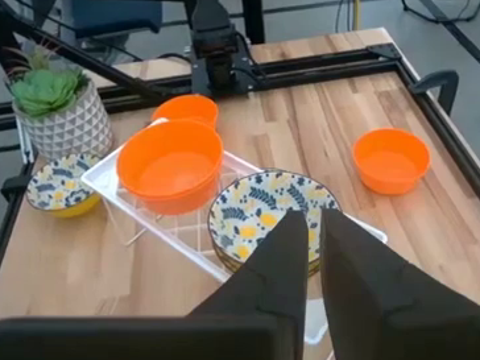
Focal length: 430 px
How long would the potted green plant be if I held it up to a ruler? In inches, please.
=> 7.0 in
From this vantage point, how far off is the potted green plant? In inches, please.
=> 26.5 in
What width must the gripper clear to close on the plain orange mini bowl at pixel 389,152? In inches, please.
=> 4.5 in
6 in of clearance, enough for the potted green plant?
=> Yep
